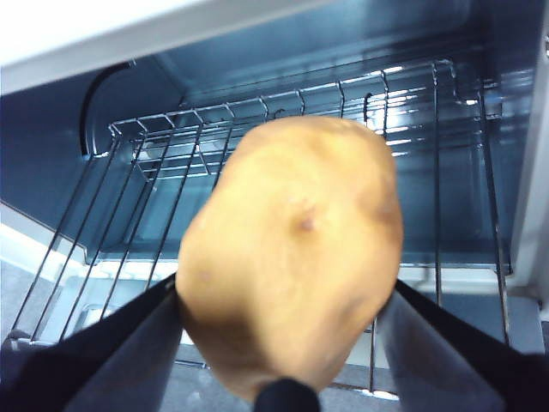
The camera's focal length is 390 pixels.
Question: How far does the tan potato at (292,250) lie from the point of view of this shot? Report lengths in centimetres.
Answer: Roughly 8.9cm from the viewpoint.

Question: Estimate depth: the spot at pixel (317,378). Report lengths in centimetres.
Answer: Roughly 9.3cm.

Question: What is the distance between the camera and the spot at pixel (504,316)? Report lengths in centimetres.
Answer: Roughly 15.8cm from the viewpoint.

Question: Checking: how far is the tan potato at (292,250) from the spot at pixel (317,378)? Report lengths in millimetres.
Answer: It comes to 32mm.

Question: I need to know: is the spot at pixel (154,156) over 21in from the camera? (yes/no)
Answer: no

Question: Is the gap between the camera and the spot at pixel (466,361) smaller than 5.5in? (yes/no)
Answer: yes

